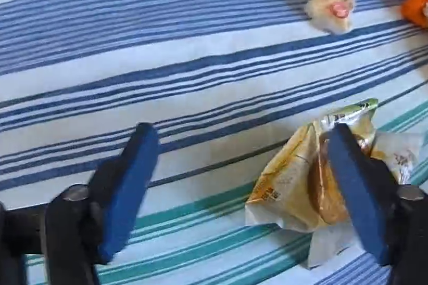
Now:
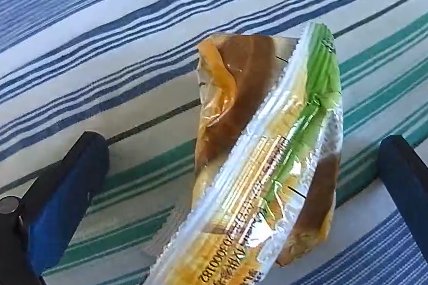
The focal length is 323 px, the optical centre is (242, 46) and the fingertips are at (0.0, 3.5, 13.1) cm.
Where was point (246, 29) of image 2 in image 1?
[264, 108]
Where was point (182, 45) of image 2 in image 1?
[213, 110]
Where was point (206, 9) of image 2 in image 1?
[234, 80]
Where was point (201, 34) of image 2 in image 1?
[229, 104]
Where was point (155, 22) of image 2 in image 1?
[190, 82]
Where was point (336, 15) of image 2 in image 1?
[334, 107]
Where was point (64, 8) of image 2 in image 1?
[101, 40]
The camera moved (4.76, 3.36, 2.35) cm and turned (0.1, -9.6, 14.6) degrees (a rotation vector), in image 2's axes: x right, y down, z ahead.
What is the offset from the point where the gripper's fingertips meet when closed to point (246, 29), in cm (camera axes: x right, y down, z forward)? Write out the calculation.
Same point in image 1: (264, 108)
Lens distortion: small
Without the rotation = (264, 108) rotated by (-0.1, 9.6, -14.6) degrees = (335, 96)
Shift in x = 335 - 246 = 89 px
Pixels from centre = 335 - 242 = 93 px
Depth = (focal length * move right - pixels from centre * move ahead) / shift = (323 * 4.76 - 93 * 2.35) / 89 = (1537.48 - 218.55) / 89 = 1318.93 / 89 = 14.8 cm
Right of the camera = (x - centre x) * depth / focal length = (246 - 242) * 14.8 / 323 = 0.2 cm
Down from the camera = (y - centre y) * depth / focal length = (29 - 46) * 14.8 / 323 = -0.8 cm
Offset = (right, down, depth) - fingertips = (0.2, -0.8, 14.8) - (0.0, 3.5, 13.1) = (0.2, -4.3, 1.7) cm
Between the fingers? no
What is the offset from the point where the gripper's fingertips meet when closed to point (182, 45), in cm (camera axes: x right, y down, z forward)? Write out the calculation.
Same point in image 1: (213, 110)
Lens distortion: small
Without the rotation = (213, 110) rotated by (-0.1, 9.6, -14.6) degrees = (284, 109)
Shift in x = 284 - 182 = 102 px
Pixels from centre = 284 - 242 = 42 px
Depth = (focal length * move right - pixels from centre * move ahead) / shift = (323 * 4.76 - 42 * 2.35) / 102 = (1537.48 - 98.7) / 102 = 1438.78 / 102 = 14.1 cm
Right of the camera = (x - centre x) * depth / focal length = (182 - 242) * 14.1 / 323 = -2.6 cm
Down from the camera = (y - centre y) * depth / focal length = (45 - 46) * 14.1 / 323 = 0.0 cm
Offset = (right, down, depth) - fingertips = (-2.6, 0.0, 14.1) - (0.0, 3.5, 13.1) = (-2.6, -3.5, 1.0) cm
Between the fingers? no
